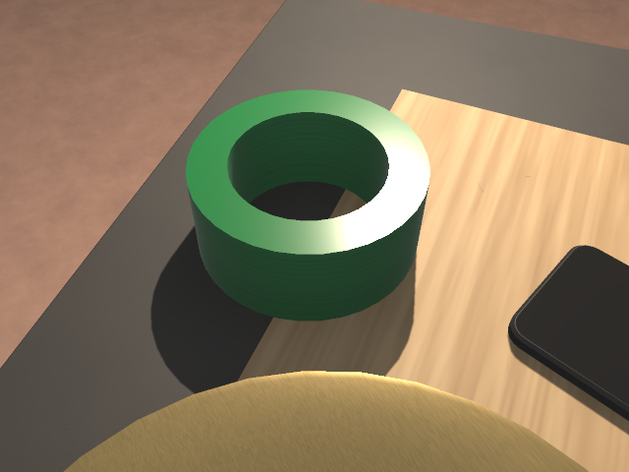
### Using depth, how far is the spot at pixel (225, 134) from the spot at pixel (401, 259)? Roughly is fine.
Roughly 10 cm.

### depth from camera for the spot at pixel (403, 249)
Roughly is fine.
30 cm, roughly.

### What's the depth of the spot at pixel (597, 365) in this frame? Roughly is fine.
Looks like 28 cm.

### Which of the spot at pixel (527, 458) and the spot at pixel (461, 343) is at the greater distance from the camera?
It's the spot at pixel (461, 343).

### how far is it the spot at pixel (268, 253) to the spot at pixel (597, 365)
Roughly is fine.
Around 15 cm.

